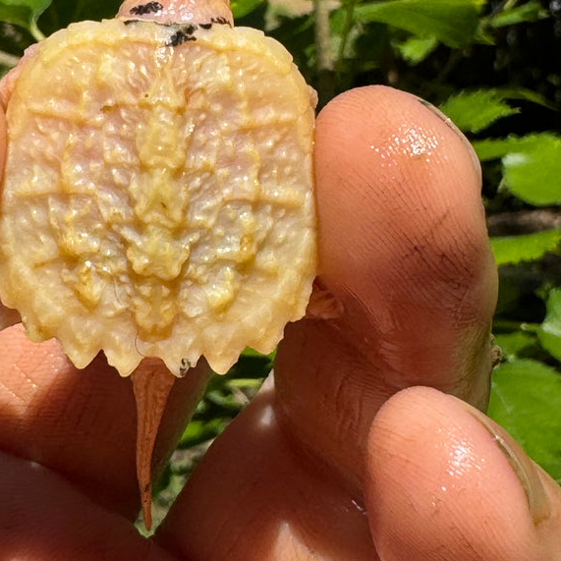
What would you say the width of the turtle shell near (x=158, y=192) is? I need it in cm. 2.5 cm
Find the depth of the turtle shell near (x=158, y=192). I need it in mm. 112 mm
